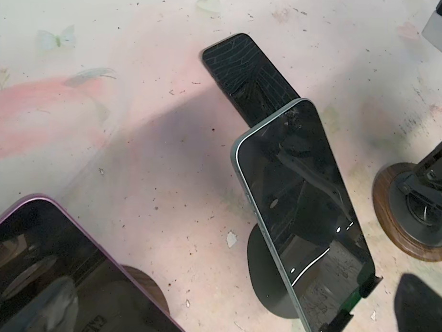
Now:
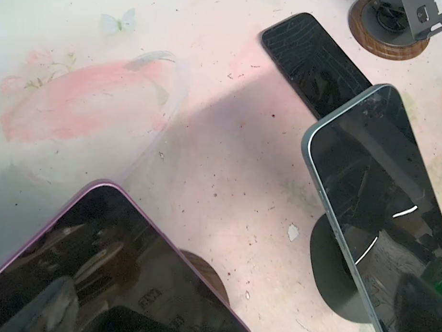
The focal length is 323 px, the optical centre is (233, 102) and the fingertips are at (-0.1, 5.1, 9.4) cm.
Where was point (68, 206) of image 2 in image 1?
out of view
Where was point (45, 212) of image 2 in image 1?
out of view
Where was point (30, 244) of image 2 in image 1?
out of view
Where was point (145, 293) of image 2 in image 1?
[90, 321]
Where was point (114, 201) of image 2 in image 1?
[47, 214]
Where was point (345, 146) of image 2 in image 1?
[269, 154]
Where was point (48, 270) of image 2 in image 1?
out of view
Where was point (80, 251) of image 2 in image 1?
[11, 266]
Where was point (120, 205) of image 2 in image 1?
[54, 218]
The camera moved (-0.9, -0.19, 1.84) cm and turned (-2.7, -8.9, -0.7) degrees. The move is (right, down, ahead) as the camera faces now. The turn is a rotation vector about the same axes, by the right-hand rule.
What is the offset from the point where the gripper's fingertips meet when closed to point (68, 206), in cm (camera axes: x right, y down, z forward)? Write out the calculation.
Match in image 1: out of view, so can't triangulate
Estimated depth ≈ 14.9 cm
Right of the camera ≈ -7.6 cm
Down from the camera ≈ 4.4 cm
Offset = (right, down, depth) − fingertips = (-7.6, 4.4, 14.9) − (-0.1, 5.1, 9.4) = (-7.5, -0.7, 5.5) cm
Would the fingertips close on that exact spot? no
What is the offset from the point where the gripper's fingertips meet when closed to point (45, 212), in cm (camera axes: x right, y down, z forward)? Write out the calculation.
Match in image 1: out of view, so can't triangulate
Estimated depth ≈ 28.5 cm
Right of the camera ≈ -16.5 cm
Down from the camera ≈ 8.9 cm
Offset = (right, down, depth) − fingertips = (-16.5, 8.9, 28.5) − (-0.1, 5.1, 9.4) = (-16.4, 3.8, 19.1) cm
Would the fingertips close on that exact spot? no
